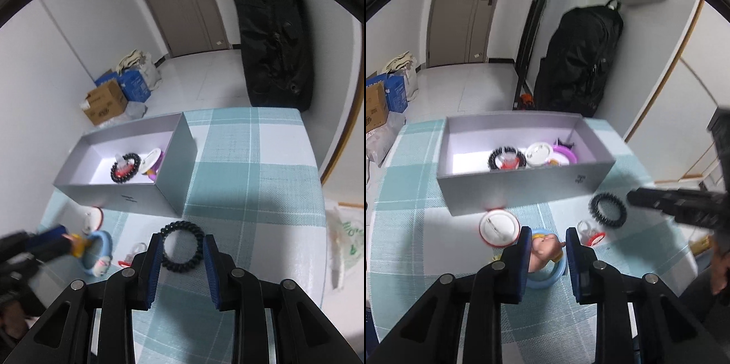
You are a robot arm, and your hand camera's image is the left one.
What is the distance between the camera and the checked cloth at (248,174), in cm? Its depth is about 18.1 centimetres.
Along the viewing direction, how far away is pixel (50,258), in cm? 11.5 centimetres or so.
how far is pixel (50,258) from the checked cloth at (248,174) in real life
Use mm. About 222 millimetres apart.
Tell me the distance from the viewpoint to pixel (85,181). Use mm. Roughly 257 millimetres from the viewpoint.
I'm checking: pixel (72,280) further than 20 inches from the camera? no
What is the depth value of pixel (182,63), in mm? Estimated at 1716 millimetres.
